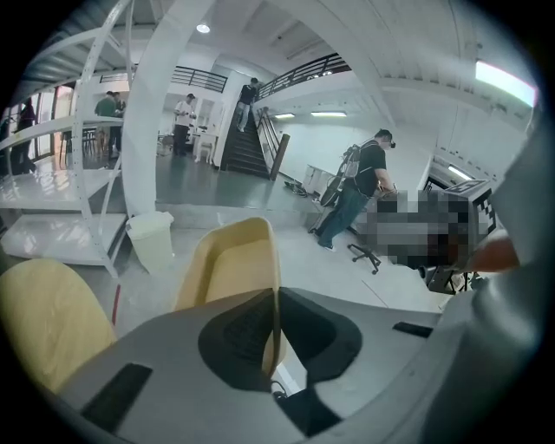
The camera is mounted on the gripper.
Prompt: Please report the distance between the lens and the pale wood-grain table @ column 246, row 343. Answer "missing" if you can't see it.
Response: missing

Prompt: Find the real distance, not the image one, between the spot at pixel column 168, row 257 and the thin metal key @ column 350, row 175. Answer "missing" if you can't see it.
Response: missing

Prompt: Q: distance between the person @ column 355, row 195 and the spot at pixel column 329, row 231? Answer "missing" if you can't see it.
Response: My estimate is 63 centimeters.

